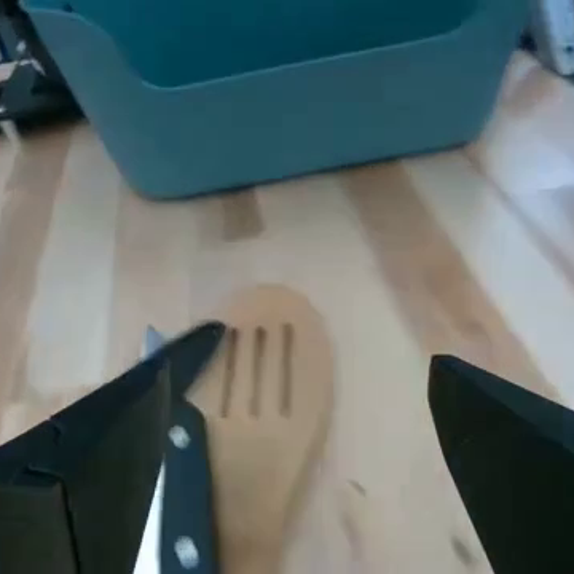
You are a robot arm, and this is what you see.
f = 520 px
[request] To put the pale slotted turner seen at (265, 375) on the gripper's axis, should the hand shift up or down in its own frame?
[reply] down
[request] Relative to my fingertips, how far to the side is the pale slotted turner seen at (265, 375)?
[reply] 8 millimeters to the left
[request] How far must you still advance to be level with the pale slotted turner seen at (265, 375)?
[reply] 101 millimeters
